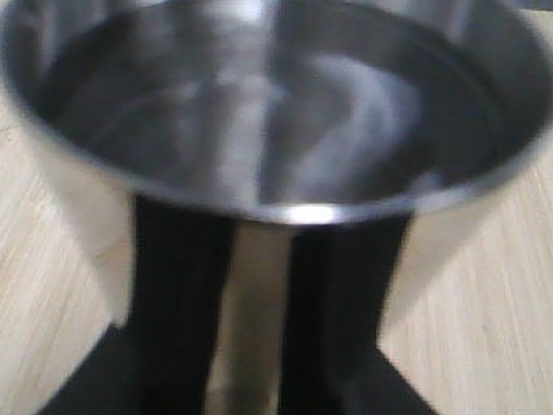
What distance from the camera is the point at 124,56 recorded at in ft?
0.319

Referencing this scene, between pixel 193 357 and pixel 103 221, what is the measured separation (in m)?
0.017

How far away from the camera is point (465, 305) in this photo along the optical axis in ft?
0.660

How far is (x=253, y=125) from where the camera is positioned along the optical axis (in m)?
0.106

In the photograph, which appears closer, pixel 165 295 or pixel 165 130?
pixel 165 295

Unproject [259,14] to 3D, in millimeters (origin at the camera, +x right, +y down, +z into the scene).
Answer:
(-2, -26, 103)

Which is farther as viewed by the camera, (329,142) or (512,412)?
(512,412)

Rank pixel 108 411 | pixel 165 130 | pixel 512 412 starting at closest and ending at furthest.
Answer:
pixel 108 411 < pixel 165 130 < pixel 512 412

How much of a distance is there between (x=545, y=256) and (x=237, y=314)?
16.9 centimetres

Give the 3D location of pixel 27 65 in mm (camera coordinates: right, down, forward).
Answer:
(-27, -15, 81)

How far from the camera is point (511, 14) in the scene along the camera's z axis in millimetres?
89

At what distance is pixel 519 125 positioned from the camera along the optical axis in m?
0.085

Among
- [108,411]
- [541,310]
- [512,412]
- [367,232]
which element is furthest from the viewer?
[541,310]

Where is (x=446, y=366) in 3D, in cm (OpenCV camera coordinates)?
(3.8, 3.6, 18.6)

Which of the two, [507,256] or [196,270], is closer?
[196,270]

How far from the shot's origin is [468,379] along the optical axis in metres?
0.185

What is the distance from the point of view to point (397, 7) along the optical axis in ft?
0.327

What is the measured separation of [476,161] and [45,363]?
11.8 centimetres

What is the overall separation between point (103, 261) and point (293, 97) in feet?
0.144

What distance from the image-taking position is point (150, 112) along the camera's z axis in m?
0.101

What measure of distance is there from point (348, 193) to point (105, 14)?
0.039 metres

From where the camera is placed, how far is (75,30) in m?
0.090

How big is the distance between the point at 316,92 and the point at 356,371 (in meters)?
0.040
